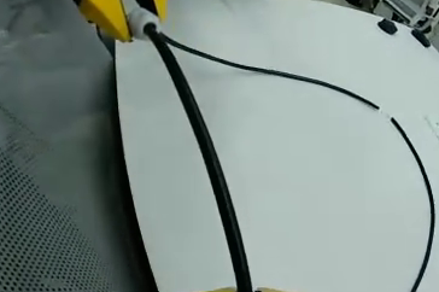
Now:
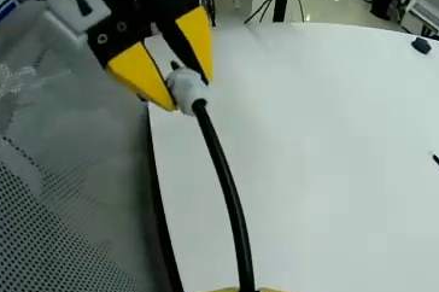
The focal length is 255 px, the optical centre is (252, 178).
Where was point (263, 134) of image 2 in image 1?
[222, 85]
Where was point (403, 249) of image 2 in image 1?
[358, 199]
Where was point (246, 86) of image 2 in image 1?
[209, 43]
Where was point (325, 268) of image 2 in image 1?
[278, 209]
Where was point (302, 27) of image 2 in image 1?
out of view
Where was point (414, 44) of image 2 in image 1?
[380, 24]
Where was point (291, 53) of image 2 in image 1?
[256, 19]
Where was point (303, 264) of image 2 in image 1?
[256, 204]
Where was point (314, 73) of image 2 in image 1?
[276, 37]
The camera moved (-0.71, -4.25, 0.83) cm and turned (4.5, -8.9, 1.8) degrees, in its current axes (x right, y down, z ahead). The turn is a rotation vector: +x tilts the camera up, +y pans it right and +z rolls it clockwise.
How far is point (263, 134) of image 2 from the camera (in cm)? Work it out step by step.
Same point in image 1: (222, 85)
Lens distortion: too large to triangulate
Depth ≈ 33.5 cm
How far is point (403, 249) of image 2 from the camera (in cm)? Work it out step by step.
Same point in image 1: (358, 199)
Lens distortion: too large to triangulate
Depth ≈ 26.7 cm
